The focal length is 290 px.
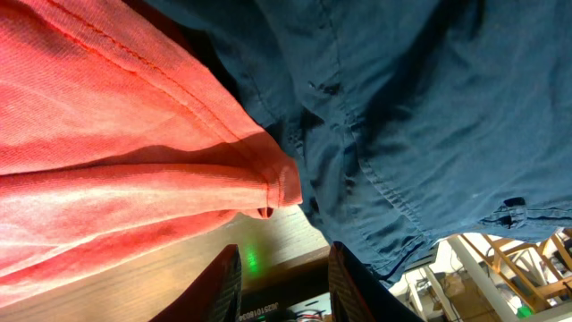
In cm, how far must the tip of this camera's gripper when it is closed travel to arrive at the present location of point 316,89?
7.4

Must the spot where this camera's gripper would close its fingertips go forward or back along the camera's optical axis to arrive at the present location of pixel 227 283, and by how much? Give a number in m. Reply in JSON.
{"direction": "back", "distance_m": 0.021}

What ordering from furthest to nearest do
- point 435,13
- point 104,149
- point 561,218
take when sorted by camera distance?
point 561,218
point 104,149
point 435,13

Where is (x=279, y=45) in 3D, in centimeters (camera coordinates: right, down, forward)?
(-0.1, -4.1, 10.3)

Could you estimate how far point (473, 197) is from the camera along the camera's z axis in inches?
7.59

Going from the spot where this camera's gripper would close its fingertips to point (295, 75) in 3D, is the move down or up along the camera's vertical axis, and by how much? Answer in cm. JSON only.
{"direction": "up", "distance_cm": 6.8}

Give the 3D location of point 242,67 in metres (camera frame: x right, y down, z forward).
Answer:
(-0.016, -0.037, 0.115)

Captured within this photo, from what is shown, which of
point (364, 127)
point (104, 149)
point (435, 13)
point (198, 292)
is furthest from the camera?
point (364, 127)

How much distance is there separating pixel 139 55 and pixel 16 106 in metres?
0.049

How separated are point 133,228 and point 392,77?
0.179 meters

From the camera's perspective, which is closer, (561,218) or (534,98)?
(534,98)

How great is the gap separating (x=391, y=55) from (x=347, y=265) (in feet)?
0.315

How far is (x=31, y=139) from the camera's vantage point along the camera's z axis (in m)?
0.117

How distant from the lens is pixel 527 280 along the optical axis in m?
1.584

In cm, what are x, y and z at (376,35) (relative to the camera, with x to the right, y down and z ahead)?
(3.8, -5.1, 11.9)

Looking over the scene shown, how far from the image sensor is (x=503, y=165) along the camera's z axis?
173 mm

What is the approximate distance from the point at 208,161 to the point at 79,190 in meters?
0.061

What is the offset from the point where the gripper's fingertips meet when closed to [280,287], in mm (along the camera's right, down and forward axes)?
(-3, 105, 221)

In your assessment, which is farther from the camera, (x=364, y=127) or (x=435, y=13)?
(x=364, y=127)

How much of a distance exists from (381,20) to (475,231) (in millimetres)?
223

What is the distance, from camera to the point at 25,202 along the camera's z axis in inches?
5.20

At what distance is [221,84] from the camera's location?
0.134 meters

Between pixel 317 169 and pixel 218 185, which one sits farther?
pixel 317 169

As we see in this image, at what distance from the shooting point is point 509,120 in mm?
142

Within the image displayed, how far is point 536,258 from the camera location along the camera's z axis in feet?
5.718

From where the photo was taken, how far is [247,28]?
9.7 cm

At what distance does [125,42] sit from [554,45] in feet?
0.522
